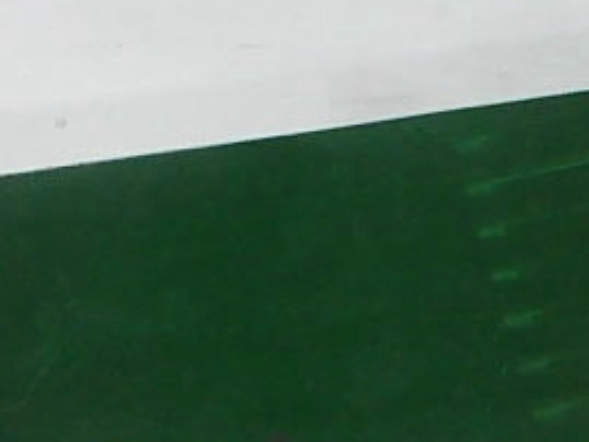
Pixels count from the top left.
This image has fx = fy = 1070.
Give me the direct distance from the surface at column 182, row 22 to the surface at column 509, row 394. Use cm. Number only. 22.1
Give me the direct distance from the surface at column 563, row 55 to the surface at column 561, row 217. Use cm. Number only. 13.5
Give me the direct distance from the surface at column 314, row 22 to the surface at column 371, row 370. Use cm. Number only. 19.0
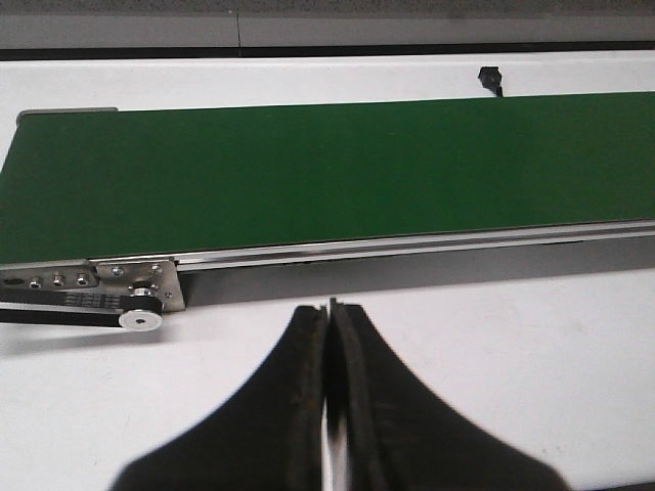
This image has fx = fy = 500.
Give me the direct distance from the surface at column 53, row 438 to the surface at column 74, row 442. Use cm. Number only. 1.4
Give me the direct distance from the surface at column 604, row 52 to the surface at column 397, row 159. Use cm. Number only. 42.8
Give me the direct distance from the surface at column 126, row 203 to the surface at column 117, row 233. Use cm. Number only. 2.7
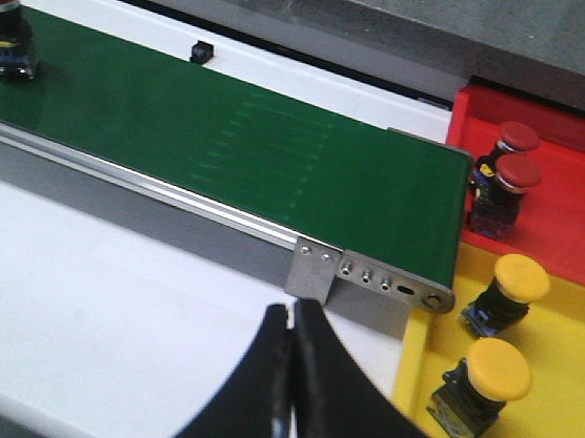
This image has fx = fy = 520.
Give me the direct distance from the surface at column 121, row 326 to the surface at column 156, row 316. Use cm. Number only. 2.4
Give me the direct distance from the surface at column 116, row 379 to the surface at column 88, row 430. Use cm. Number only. 3.3
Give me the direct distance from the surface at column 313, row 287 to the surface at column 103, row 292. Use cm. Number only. 15.5
